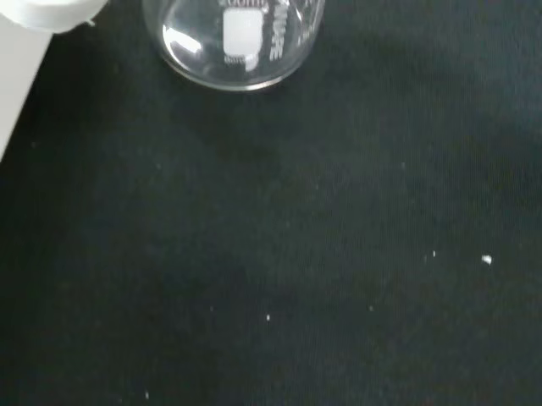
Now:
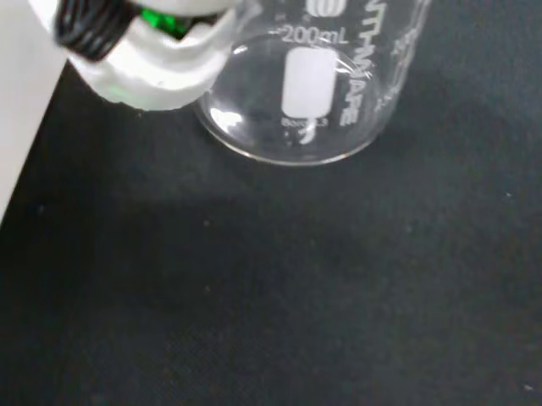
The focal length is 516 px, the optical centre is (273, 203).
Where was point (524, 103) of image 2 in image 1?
[445, 85]
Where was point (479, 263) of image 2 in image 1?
[366, 219]
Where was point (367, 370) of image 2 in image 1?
[262, 290]
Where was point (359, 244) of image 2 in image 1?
[277, 196]
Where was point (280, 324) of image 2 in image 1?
[205, 251]
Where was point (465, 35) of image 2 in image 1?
[412, 13]
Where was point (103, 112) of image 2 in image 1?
[87, 63]
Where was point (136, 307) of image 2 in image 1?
[100, 228]
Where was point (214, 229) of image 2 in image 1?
[166, 173]
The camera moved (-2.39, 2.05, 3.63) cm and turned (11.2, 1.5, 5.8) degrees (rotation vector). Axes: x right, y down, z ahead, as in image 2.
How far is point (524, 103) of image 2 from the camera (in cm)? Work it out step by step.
Same point in image 1: (445, 85)
Lens distortion: small
With the camera's turn undone = (445, 85) rotated by (-11.2, -1.5, -5.8) degrees = (418, 173)
Shift in x = 418 - 524 = -106 px
Pixels from centre = 418 - 273 = 145 px
Depth = (focal length * move right - pixels from centre * move ahead) / shift = (516 * (-2.39) - 145 * 3.63) / (-106) = (-1233.24 - 526.35) / (-106) = -1759.59 / (-106) = 16.6 cm
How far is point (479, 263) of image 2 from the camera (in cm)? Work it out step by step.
Same point in image 1: (366, 219)
Lens distortion: small
With the camera's turn undone = (366, 219) rotated by (-11.2, -1.5, -5.8) degrees = (360, 312)
Shift in x = 360 - 479 = -119 px
Pixels from centre = 360 - 273 = 87 px
Depth = (focal length * move right - pixels from centre * move ahead) / shift = (516 * (-2.39) - 87 * 3.63) / (-119) = (-1233.24 - 315.81) / (-119) = -1549.05 / (-119) = 13.0 cm
